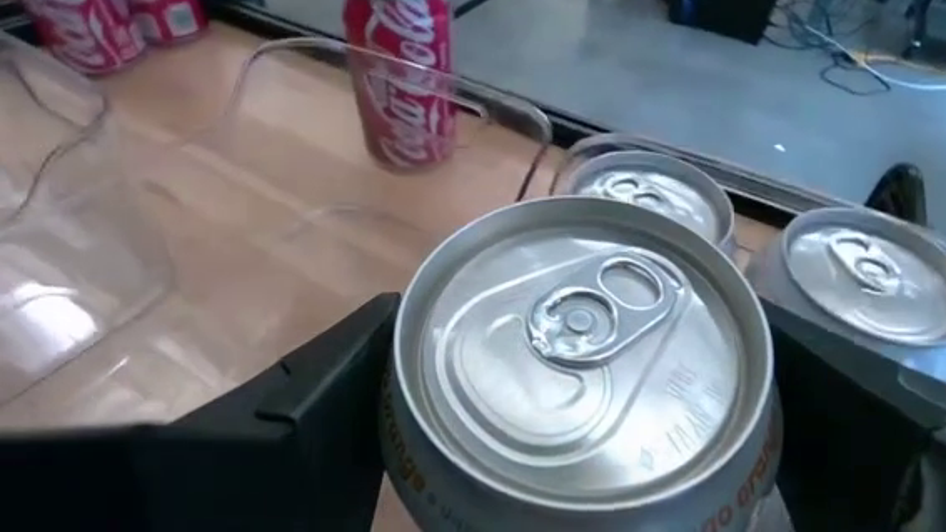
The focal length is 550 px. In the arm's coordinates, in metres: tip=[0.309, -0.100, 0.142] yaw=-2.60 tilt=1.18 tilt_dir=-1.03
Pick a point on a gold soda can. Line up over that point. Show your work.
Gold soda can: pixel (576, 347)
Going straight down, the gripper lands at: (588, 327)
Error right in the picture ≈ -0.005 m
Error up in the picture ≈ -0.020 m
Picture right, in the arm's axes = (cos(yaw), sin(yaw)) = (cos(-2.60), sin(-2.60)) = (-0.857, -0.516)
Picture up, in the arm's axes = (-sin(yaw), cos(yaw)) = (0.516, -0.857)
Move = error right × picture right + error up × picture up = -0.005 × (-0.857, -0.516) + (-0.020) × (0.516, -0.857) = (-0.006, 0.020) m
Target = tip + move = (0.309, -0.100) + (-0.006, 0.020) = (0.303, -0.080) m
Distance to move = √((-0.006)² + 0.020²) = 0.021 m
Lined up before the move (within 0.02 m)? 0.021 ≥ 0.02, so no
